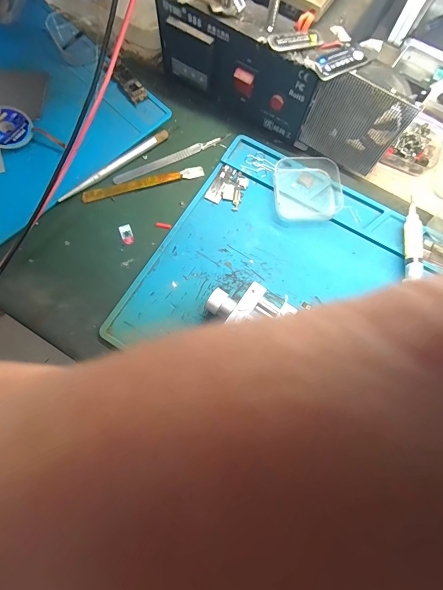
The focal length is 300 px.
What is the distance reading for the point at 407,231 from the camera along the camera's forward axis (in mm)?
288

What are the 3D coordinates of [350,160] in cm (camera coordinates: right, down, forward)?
(13.0, -13.4, 30.5)

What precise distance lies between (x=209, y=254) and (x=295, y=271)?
0.082m

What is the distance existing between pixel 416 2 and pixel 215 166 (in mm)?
338

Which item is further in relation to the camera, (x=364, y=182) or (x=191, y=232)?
(x=364, y=182)

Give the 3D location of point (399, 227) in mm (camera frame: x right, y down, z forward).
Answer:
(172, -66, 294)

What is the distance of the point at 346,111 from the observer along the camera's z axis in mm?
287

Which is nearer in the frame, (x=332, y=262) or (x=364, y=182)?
(x=332, y=262)

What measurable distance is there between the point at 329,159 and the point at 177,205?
0.510 ft

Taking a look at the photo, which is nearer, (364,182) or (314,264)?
(314,264)

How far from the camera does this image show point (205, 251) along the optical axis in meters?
0.284

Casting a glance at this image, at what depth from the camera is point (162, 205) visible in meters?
0.296

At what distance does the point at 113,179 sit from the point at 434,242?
318mm

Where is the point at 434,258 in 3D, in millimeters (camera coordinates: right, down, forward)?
(204, -35, 291)

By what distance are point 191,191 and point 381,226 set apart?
0.190 metres

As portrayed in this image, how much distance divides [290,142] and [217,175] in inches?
3.41

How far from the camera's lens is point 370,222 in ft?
0.979

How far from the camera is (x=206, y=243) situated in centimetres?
28.7

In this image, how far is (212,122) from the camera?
325mm

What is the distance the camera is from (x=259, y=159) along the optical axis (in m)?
0.315

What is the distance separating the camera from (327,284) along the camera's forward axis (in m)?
0.281
